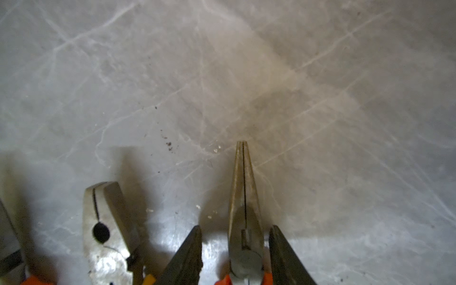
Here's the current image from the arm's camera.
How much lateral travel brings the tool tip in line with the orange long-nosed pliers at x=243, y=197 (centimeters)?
right 0.5 cm

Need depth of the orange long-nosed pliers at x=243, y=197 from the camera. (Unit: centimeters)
about 7.9 cm

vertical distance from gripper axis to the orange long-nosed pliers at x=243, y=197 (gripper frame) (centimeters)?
up 3.0 cm

